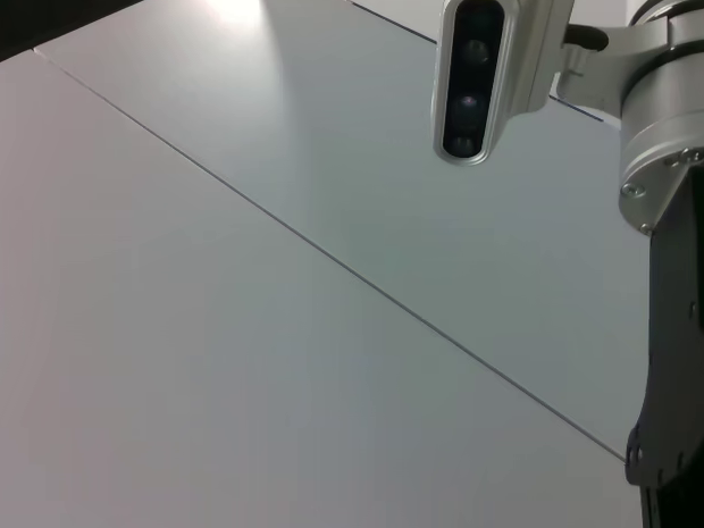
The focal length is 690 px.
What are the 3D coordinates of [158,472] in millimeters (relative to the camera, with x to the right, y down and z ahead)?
(-137, 149, 492)

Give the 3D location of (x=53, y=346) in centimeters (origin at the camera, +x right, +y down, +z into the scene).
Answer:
(-24.1, 6.7, 56.0)

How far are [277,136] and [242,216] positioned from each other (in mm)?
129

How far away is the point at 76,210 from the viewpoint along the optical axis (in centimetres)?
66.7

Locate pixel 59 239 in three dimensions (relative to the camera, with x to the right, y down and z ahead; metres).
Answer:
(-0.270, -0.023, 0.640)

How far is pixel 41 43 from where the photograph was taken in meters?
0.854

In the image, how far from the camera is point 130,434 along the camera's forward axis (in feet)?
1.679

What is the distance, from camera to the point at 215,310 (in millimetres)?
592

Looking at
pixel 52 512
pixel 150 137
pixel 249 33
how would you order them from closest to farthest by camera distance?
pixel 52 512 → pixel 150 137 → pixel 249 33

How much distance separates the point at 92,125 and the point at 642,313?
0.586 m

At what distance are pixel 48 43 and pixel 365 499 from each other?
0.687 meters

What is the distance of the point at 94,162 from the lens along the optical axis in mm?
714

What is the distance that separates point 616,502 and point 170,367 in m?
0.346

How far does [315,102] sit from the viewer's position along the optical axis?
31.54 inches

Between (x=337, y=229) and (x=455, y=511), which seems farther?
(x=337, y=229)

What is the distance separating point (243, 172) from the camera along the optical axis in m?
0.715

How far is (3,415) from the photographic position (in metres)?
0.518

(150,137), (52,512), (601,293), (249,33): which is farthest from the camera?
(249,33)

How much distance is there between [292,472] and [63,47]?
633 millimetres

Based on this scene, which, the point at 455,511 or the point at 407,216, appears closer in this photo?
the point at 455,511

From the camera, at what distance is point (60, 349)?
560mm

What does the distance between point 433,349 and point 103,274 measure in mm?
297

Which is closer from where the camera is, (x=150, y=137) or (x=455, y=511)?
(x=455, y=511)
